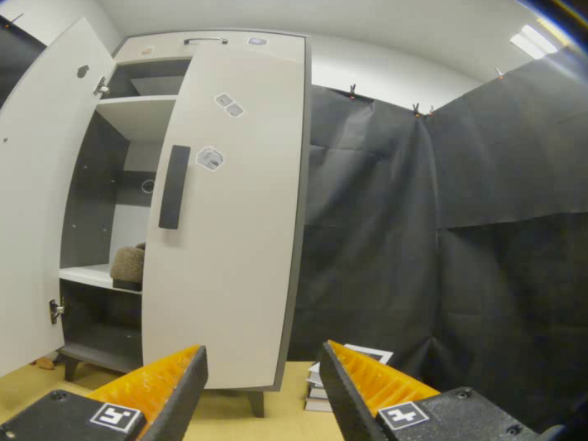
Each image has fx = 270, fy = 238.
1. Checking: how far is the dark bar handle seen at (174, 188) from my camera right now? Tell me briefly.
Maybe 38.6 cm.
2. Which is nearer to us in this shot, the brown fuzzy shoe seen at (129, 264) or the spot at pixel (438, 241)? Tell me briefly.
Should be the brown fuzzy shoe seen at (129, 264).
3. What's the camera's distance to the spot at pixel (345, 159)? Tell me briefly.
That's 112.4 cm.
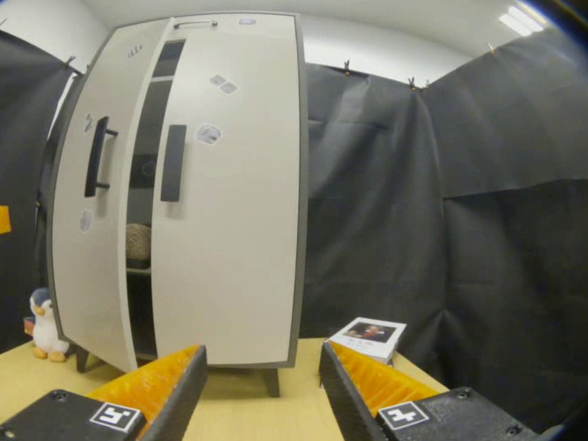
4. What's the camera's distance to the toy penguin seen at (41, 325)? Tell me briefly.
The toy penguin seen at (41, 325) sits about 37.7 cm away.
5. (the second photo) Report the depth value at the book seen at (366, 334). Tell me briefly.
About 65.8 cm.
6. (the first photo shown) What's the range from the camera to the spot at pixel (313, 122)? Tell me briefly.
Around 113.1 cm.
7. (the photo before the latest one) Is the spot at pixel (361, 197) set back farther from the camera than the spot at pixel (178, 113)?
Yes
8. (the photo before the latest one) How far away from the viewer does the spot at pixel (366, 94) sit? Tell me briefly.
About 122.4 cm.
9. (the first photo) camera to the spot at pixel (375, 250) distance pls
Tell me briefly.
It's roughly 108.9 cm from the lens.
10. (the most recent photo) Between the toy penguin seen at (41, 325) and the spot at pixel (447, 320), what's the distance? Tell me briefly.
They're about 154.4 cm apart.
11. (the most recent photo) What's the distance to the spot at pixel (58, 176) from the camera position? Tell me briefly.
I'd estimate 34.7 cm.
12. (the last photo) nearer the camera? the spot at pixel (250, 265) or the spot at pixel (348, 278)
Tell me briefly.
Closer: the spot at pixel (250, 265)
